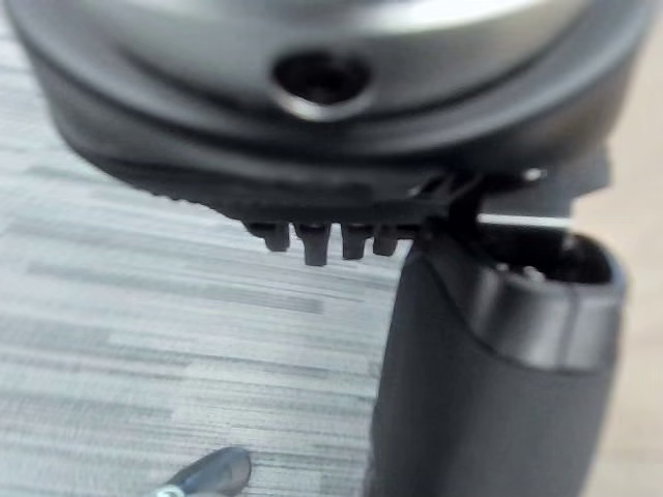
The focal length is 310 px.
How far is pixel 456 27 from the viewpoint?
0.037 metres

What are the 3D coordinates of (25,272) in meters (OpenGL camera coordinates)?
(-0.567, -0.005, -0.535)

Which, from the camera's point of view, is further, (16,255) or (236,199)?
(16,255)

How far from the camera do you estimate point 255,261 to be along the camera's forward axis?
2.082 feet

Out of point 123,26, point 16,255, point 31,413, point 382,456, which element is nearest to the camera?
point 123,26

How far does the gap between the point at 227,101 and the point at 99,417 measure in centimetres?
60.9

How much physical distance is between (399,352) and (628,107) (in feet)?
2.376

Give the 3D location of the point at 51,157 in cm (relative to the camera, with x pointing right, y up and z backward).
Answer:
(-63.0, 24.0, -64.6)

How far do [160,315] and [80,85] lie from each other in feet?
1.976

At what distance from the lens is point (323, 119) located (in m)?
0.042

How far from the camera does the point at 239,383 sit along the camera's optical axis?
52.6 cm

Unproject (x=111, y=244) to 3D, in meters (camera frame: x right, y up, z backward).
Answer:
(-0.452, 0.048, -0.590)

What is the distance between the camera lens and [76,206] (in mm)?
610

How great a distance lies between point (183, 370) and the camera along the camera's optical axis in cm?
51.8

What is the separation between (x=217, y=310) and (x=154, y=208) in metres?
0.269

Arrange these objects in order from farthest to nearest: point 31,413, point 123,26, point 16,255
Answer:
point 16,255 → point 31,413 → point 123,26

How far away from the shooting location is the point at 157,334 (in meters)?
0.535

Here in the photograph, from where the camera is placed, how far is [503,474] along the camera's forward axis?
0.050m

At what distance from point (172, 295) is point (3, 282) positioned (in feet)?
0.908

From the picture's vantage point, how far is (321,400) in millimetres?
539

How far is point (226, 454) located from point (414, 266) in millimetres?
524

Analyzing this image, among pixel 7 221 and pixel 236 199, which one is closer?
pixel 236 199

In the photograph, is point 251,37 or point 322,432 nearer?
point 251,37
